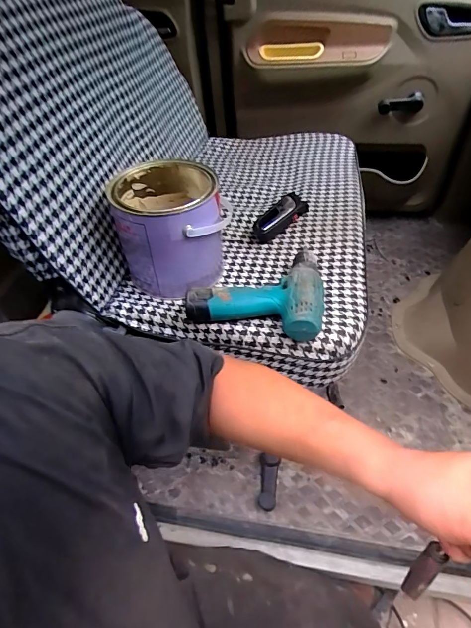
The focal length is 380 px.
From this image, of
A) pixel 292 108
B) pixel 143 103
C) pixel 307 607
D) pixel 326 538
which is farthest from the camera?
pixel 292 108

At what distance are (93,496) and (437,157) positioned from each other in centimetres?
121.0

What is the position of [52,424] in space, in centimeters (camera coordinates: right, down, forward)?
(-11.9, 7.2, 24.7)

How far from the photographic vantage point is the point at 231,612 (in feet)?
1.662

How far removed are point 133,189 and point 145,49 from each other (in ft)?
0.944

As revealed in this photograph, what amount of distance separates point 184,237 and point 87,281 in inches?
6.05

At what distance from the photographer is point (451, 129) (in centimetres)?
101.1

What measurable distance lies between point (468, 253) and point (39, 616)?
97.1 centimetres

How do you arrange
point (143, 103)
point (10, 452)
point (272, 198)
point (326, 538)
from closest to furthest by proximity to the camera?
point (10, 452)
point (326, 538)
point (143, 103)
point (272, 198)

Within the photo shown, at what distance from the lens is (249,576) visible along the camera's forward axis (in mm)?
544

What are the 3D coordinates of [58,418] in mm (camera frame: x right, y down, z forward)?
(-117, 69, 251)

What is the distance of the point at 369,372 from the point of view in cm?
86.0

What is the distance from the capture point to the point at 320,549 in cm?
62.5

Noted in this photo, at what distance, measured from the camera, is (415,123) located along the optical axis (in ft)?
3.353

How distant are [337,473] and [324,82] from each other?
3.189 ft

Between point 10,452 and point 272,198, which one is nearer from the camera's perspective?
point 10,452

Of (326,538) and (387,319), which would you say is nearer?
(326,538)

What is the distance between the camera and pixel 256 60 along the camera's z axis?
38.62 inches

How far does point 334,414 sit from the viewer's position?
0.376 meters

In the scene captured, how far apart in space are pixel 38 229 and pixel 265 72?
0.795m

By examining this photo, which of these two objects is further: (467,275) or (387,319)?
(387,319)

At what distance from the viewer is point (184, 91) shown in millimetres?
823

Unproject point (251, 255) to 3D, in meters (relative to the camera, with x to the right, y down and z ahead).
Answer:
(0.028, -0.103, 0.670)
